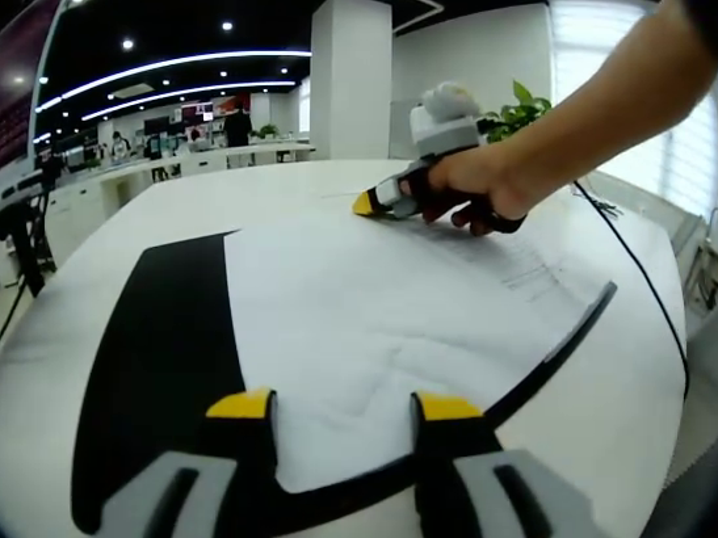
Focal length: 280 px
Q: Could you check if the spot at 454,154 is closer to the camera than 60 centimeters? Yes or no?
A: yes
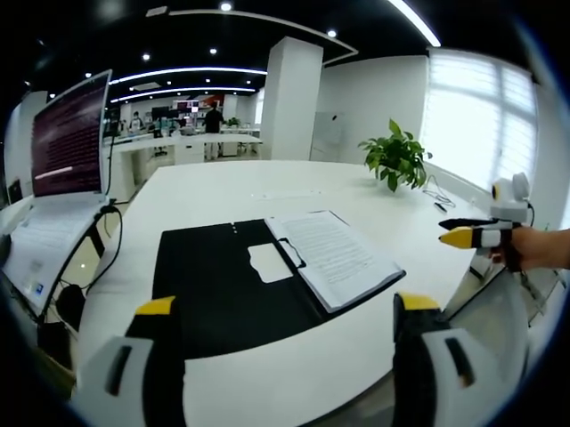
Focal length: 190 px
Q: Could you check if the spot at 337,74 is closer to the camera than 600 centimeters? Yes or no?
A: yes
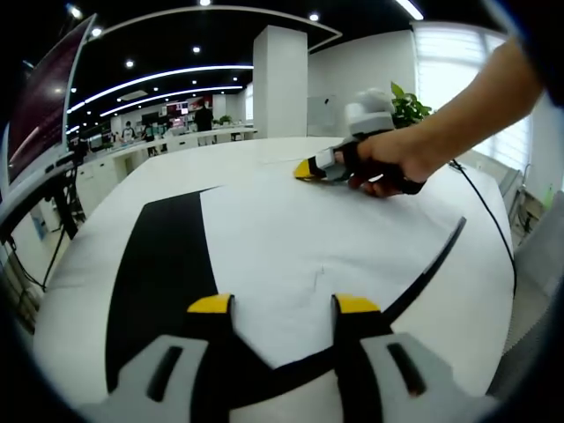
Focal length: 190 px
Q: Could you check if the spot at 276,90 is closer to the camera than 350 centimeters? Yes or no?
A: yes
